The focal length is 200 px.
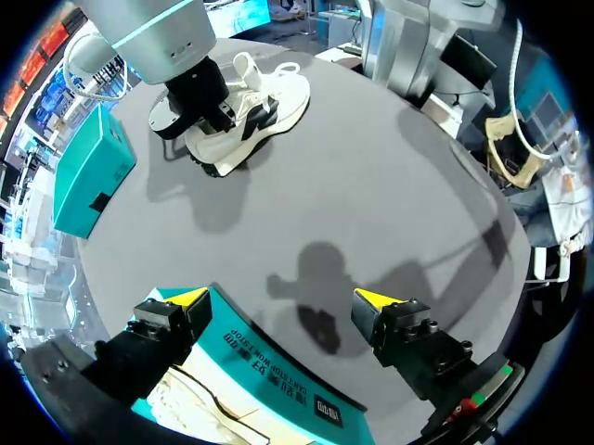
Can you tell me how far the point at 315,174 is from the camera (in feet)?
1.103

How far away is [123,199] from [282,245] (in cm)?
42.6

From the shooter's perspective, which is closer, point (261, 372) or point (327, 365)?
point (261, 372)

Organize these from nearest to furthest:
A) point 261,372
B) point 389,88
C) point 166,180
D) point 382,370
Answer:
point 261,372
point 382,370
point 166,180
point 389,88

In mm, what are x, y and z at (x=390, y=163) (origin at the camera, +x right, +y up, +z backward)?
(191, 113, -332)

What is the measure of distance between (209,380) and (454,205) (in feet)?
1.623

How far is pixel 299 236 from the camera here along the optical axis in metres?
0.310

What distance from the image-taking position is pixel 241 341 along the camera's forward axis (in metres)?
0.215

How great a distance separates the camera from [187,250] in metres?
0.317

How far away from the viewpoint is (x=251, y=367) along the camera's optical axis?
175mm

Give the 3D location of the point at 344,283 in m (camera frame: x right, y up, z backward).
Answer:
(0.083, -0.094, -0.285)

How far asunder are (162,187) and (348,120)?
425 mm

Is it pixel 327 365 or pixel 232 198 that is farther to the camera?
pixel 232 198

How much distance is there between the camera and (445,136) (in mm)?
344

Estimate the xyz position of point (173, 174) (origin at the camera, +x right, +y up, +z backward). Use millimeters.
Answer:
(-256, 103, -364)

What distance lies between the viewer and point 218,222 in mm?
326

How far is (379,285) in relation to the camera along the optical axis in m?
0.279

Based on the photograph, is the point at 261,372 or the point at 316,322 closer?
the point at 261,372

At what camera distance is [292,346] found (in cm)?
26.3

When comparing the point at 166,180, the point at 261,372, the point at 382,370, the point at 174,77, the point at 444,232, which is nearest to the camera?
the point at 174,77

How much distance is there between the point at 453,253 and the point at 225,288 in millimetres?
419

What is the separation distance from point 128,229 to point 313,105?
51.1 cm

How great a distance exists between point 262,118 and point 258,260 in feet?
0.796
